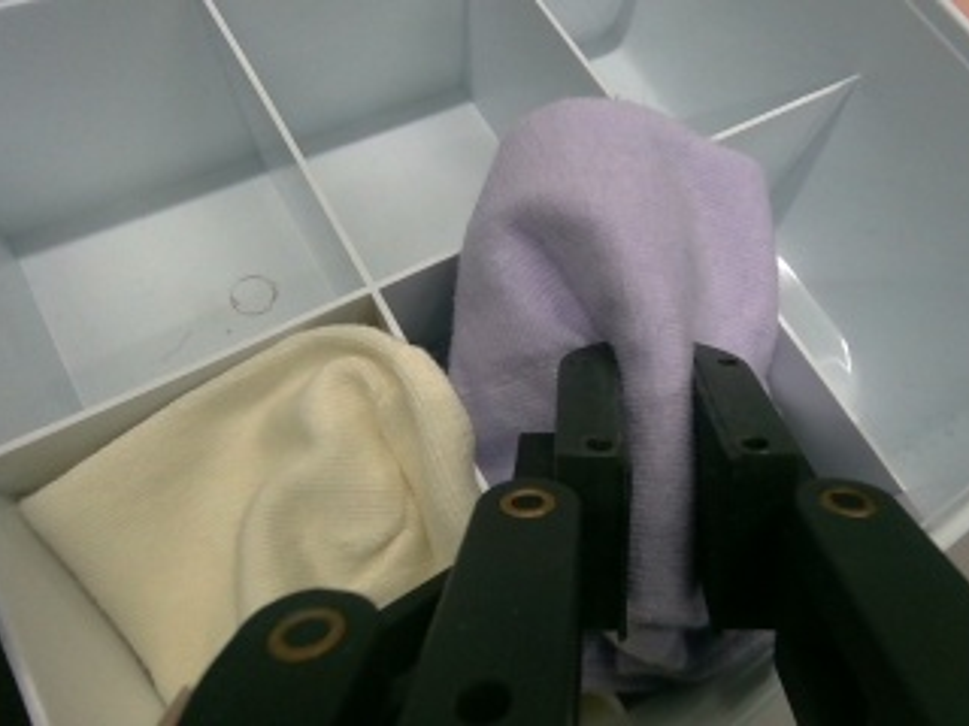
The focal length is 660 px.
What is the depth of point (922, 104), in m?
0.140
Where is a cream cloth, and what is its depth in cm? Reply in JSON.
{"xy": [286, 485], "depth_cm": 9.4}
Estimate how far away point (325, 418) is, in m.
0.099
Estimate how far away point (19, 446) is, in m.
0.090
